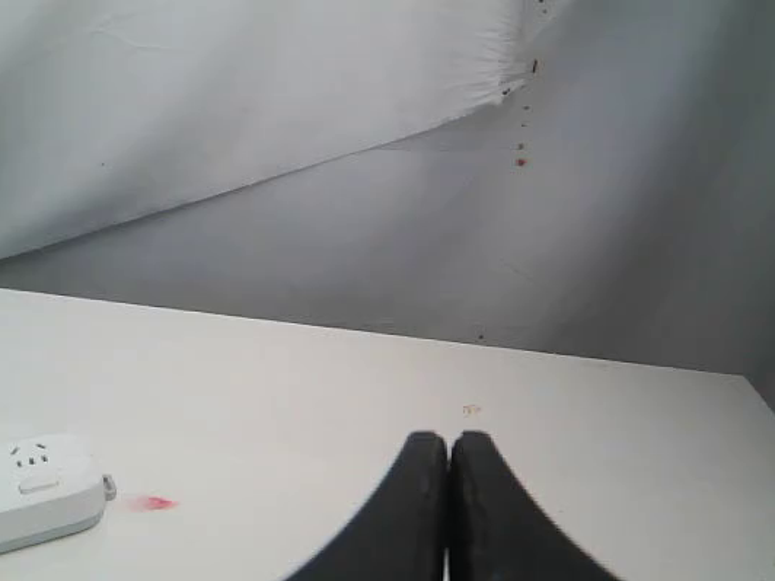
how far to the power strip at (x=40, y=488) from the fingertips
Reply in plain English.
14.3 inches, roughly.
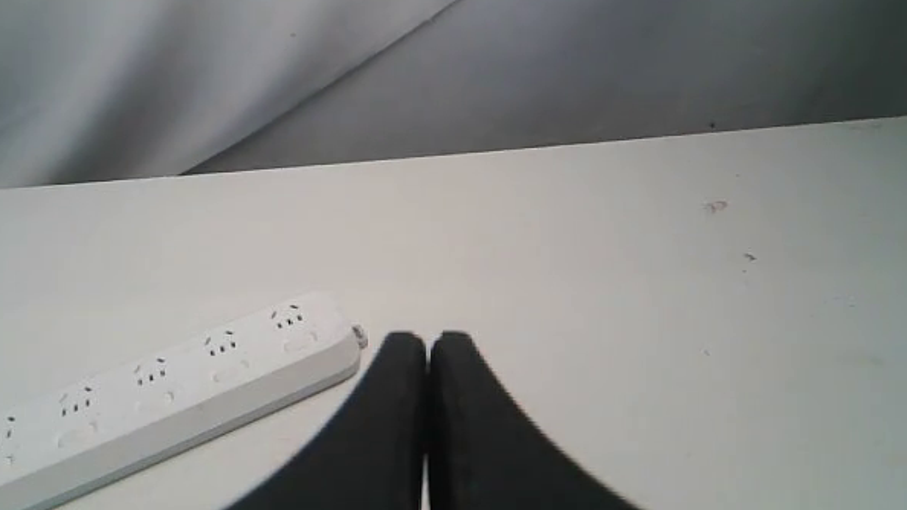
how far to the power strip at (x=29, y=458) from the fingertips
Reply in plain English.
14.4 inches, roughly.
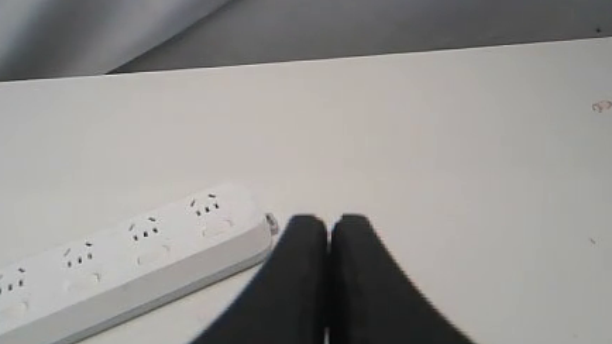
how far to the switch at (x=11, y=312) from the fingertips
Reply in plain English.
14.2 inches, roughly.
